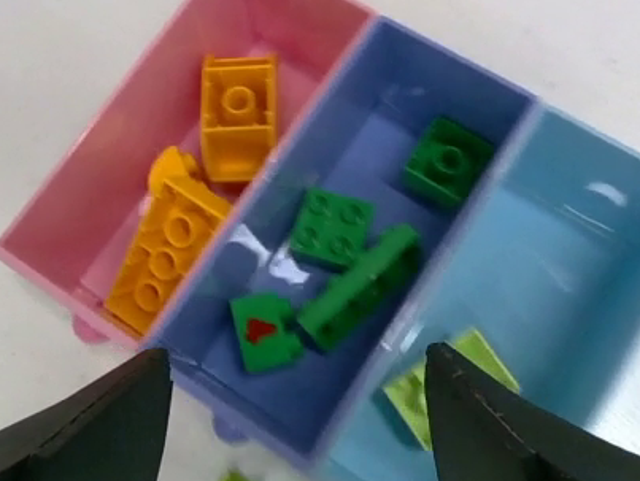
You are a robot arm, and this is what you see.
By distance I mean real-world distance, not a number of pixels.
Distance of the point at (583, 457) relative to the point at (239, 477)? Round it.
22 centimeters
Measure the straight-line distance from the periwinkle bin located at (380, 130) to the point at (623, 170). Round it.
12 centimeters
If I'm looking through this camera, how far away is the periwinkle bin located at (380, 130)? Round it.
32 centimeters
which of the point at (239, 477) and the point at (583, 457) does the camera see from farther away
the point at (239, 477)
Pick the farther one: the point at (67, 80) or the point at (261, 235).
the point at (67, 80)
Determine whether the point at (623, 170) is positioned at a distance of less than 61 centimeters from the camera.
yes
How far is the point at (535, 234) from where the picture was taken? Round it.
30 centimeters
